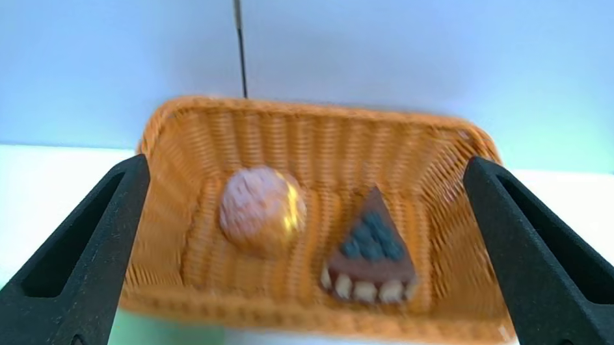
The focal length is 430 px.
Locate the bun and estimate the distance from the camera (cm). If it isn't there, say absent.
(260,210), 33.7cm
How far away from the viewer does the basket at pixel (305,140) sit? If it isn't there, say absent.
From the lens, the basket at pixel (305,140) is about 40.1cm away.
How far away from the viewer does point (196,237) sit?
Relative to the camera, point (196,237) sits at a depth of 38.3cm.
What is the depth value of point (216,172)?
Relative to the camera, point (216,172) sits at a depth of 42.7cm.
Find a slice. Give the pixel, then the depth in cm. If it isn't there, say absent.
(371,255), 32.5cm
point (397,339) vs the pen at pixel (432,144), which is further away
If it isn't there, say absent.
absent
